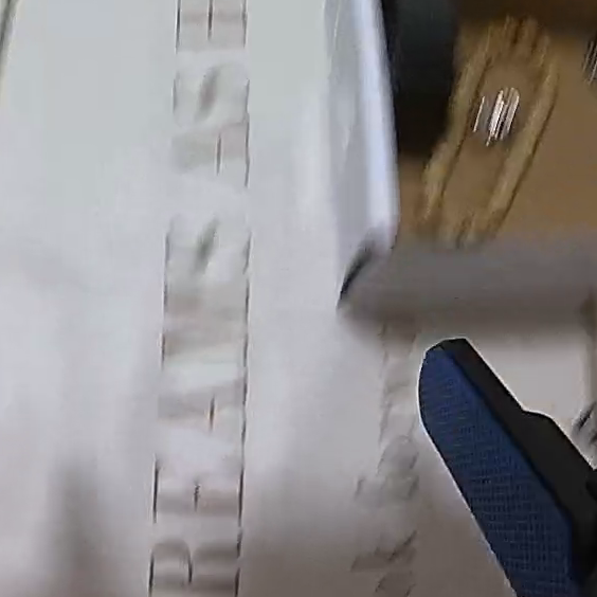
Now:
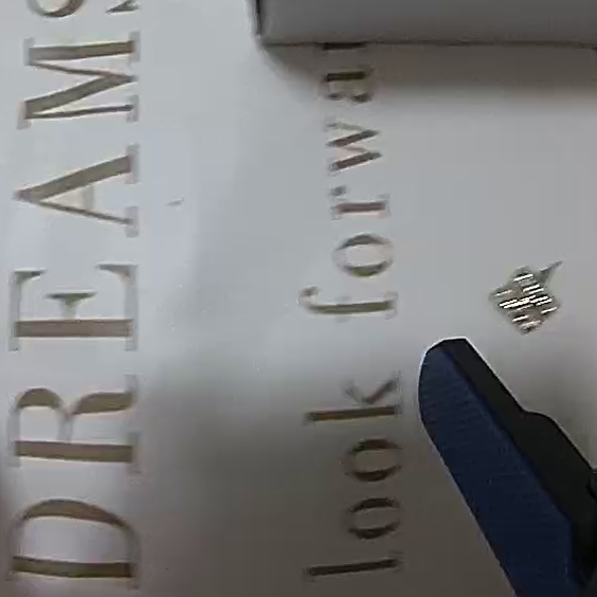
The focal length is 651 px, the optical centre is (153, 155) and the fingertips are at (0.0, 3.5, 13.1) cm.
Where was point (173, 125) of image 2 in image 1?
[274, 364]
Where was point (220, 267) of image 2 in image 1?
[302, 466]
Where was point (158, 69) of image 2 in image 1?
[264, 318]
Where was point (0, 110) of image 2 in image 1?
[141, 336]
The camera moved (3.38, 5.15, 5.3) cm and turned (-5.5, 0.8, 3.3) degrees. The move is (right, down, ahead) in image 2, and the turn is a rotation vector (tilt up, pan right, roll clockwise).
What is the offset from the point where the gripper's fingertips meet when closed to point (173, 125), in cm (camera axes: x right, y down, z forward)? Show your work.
Same point in image 1: (274, 364)
Lens distortion: too large to triangulate
Depth ≈ 14.9 cm
Right of the camera = (x - centre x) * depth / focal length = (173 - 153) * 14.9 / 651 = 0.5 cm
Down from the camera = (y - centre y) * depth / focal length = (125 - 155) * 14.9 / 651 = -0.7 cm
From the fingertips = (right, down, depth) - fingertips = (0.5, -0.7, 14.9) - (0.0, 3.5, 13.1) = (0.5, -4.2, 1.8) cm
If I closed now, would that point be between the fingertips? no
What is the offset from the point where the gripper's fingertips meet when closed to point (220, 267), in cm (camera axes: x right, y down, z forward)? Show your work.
Same point in image 1: (302, 466)
Lens distortion: too large to triangulate
Depth ≈ 13.7 cm
Right of the camera = (x - centre x) * depth / focal length = (220 - 153) * 13.7 / 651 = 1.4 cm
Down from the camera = (y - centre y) * depth / focal length = (267 - 155) * 13.7 / 651 = 2.4 cm
From the fingertips = (right, down, depth) - fingertips = (1.4, 2.4, 13.7) - (0.0, 3.5, 13.1) = (1.4, -1.1, 0.6) cm
If I closed now, would that point be between the fingertips? maybe
